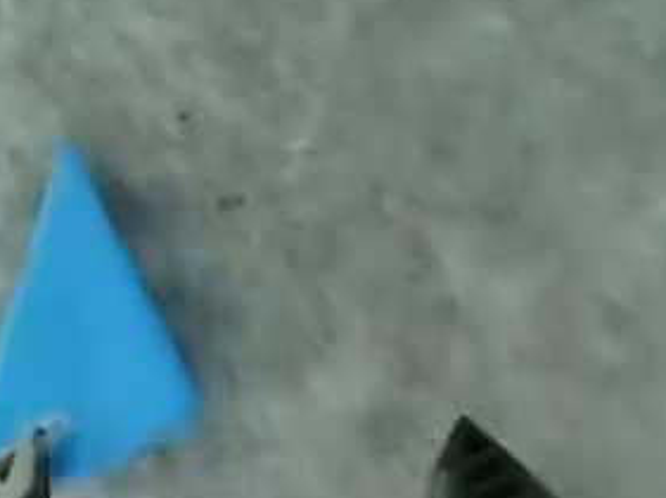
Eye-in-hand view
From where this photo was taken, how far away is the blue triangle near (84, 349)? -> The depth is 11.6 centimetres.
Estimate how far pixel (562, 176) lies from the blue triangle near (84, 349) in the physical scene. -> It's about 5.6 centimetres.
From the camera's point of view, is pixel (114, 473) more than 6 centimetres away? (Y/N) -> Y.
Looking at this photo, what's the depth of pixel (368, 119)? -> Pixel (368, 119) sits about 12.9 centimetres away.
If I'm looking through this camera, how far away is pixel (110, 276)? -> Roughly 11.7 centimetres from the viewpoint.
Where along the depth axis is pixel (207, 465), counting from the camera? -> Its depth is about 12.9 centimetres.
